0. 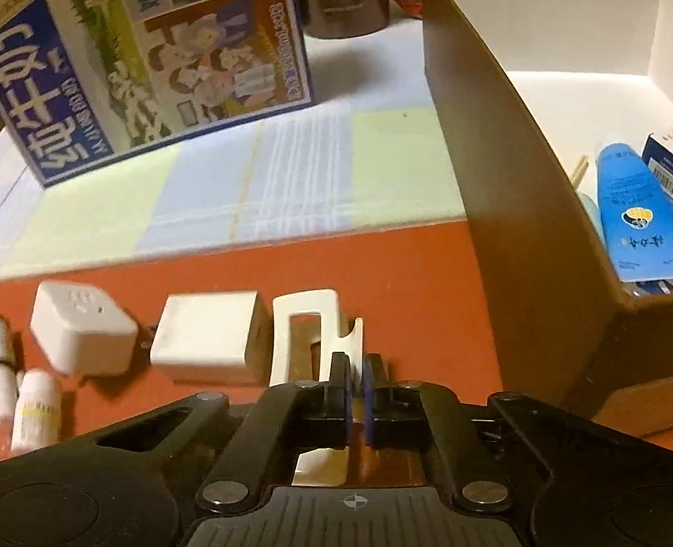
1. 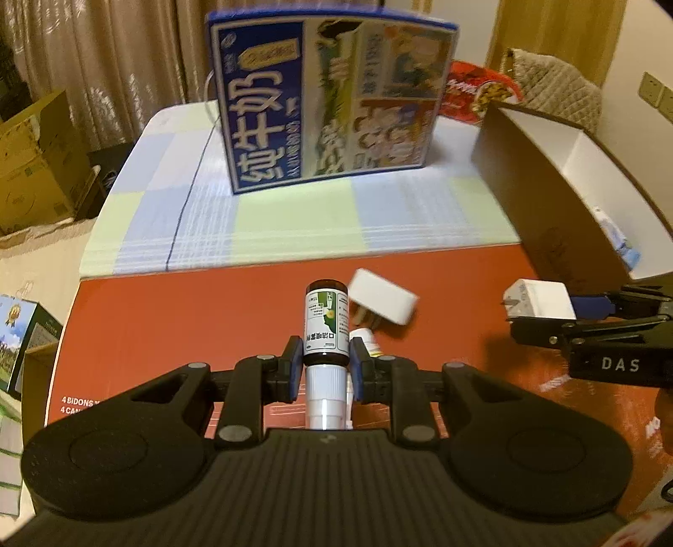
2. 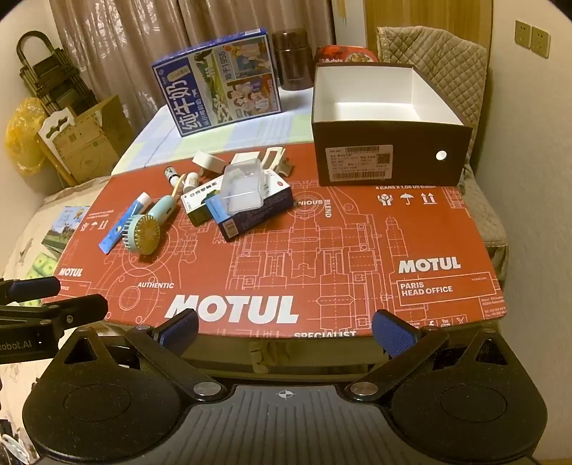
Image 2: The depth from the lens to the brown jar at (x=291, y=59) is 25.1 in.
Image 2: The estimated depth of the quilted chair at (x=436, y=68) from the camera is 24.9 in.
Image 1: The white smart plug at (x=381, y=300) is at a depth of 9.9 in.
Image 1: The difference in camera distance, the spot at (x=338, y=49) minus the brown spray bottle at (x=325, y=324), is 4.8 in.
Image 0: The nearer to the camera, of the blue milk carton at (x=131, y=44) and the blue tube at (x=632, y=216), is the blue tube.
